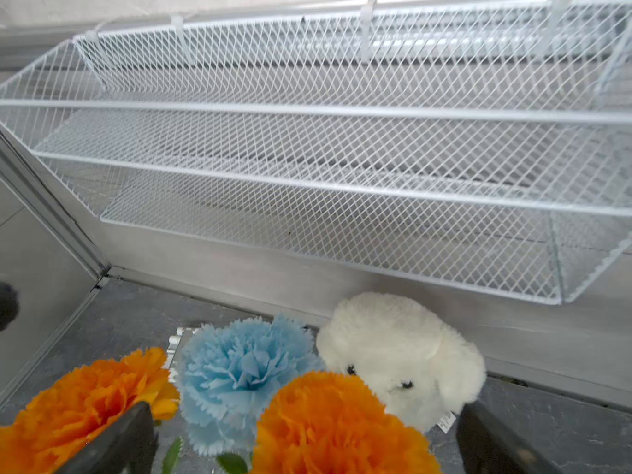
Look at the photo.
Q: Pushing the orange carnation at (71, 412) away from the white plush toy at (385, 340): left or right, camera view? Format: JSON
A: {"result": "left"}
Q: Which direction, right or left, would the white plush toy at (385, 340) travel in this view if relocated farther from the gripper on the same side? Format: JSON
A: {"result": "right"}
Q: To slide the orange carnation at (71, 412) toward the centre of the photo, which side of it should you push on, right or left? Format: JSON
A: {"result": "left"}
